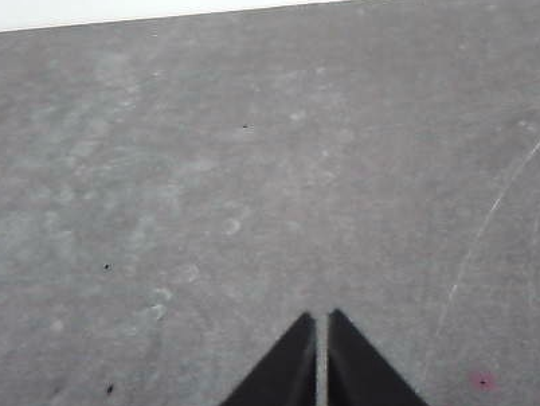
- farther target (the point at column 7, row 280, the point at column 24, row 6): the point at column 24, row 6
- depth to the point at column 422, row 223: 33.4 centimetres
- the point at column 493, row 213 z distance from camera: 33.2 centimetres
